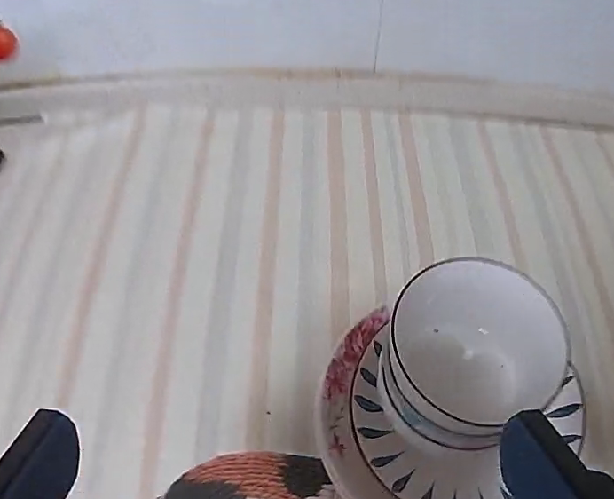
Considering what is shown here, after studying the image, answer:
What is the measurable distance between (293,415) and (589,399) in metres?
0.255

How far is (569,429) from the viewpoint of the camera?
35.9 centimetres

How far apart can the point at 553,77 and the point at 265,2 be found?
34.9cm

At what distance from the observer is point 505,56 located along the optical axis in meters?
0.567

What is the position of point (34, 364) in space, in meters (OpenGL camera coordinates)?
(-0.234, -0.099, -0.417)

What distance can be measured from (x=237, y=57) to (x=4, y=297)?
13.95 inches

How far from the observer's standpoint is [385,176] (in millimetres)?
555

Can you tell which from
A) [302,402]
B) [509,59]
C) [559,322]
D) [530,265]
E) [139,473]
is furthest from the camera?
[509,59]

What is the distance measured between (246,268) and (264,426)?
14.8cm

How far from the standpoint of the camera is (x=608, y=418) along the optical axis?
0.399 metres

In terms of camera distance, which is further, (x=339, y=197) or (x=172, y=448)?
(x=339, y=197)

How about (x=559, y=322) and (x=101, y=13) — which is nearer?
(x=559, y=322)

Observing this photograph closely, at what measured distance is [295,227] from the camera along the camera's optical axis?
0.513m

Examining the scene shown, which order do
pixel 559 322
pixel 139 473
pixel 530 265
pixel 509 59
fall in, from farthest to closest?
pixel 509 59
pixel 530 265
pixel 139 473
pixel 559 322

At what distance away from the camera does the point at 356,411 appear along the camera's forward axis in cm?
36.7

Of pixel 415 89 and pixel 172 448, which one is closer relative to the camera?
pixel 172 448

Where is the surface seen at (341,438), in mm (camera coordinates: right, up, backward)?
(24, -128, -354)

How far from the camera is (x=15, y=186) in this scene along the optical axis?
21.30 inches

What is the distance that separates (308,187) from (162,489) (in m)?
0.319

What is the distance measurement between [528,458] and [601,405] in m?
0.378

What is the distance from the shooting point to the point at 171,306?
1.501 feet

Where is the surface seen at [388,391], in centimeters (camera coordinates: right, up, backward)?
(5.0, -8.7, -32.4)

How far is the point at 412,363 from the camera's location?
32.3 cm
